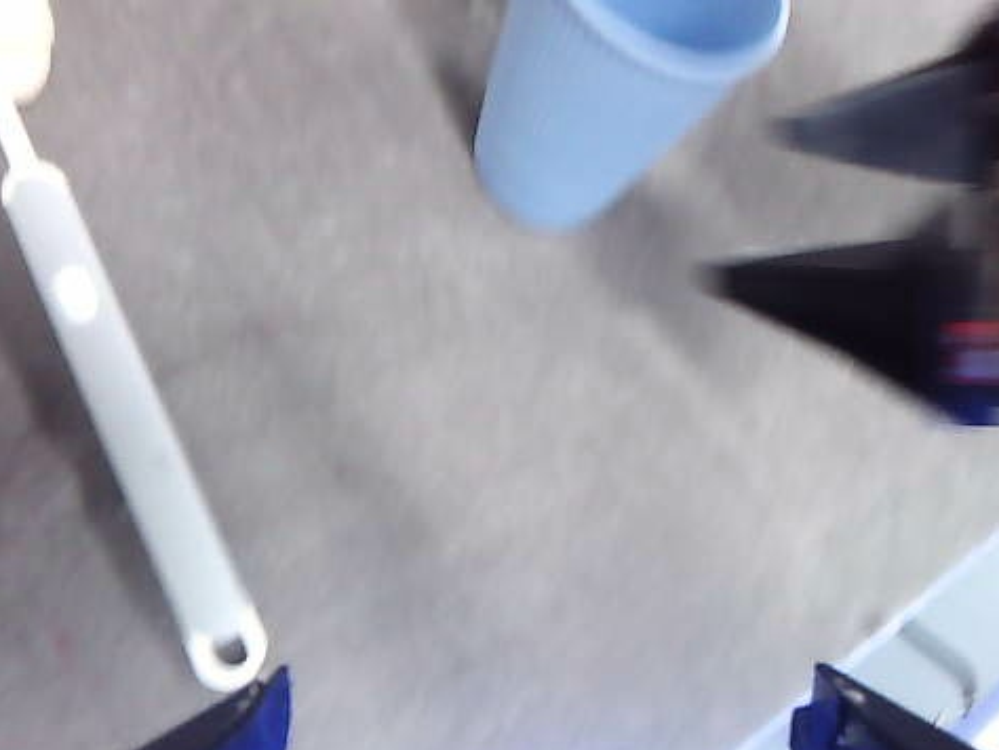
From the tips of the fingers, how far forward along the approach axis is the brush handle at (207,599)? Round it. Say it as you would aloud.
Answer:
fifteen centimetres
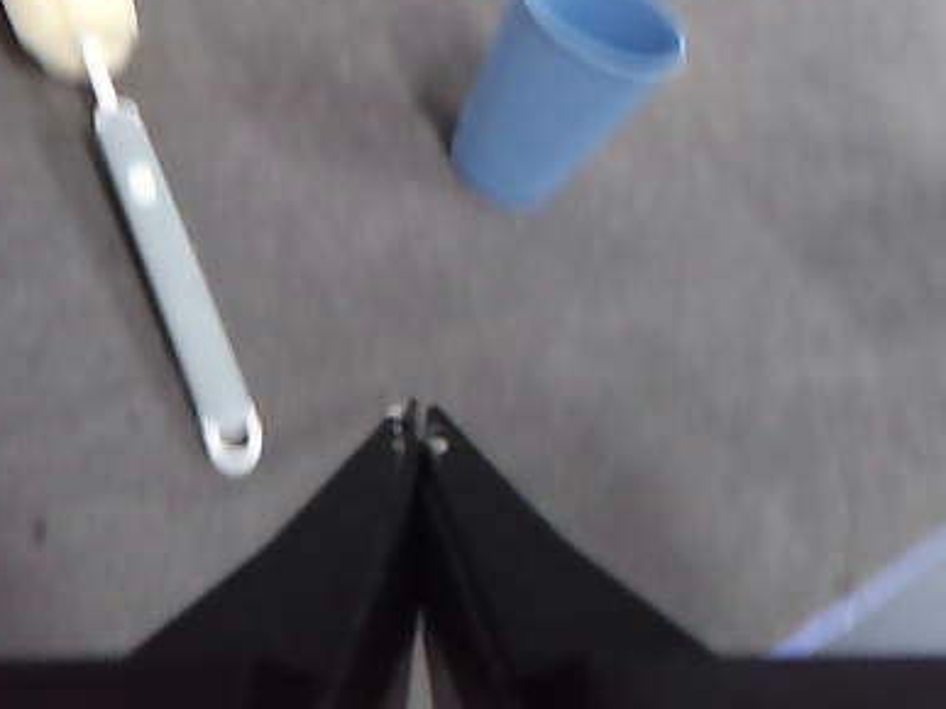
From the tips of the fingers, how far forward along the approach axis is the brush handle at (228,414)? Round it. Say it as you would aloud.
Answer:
twenty-four centimetres
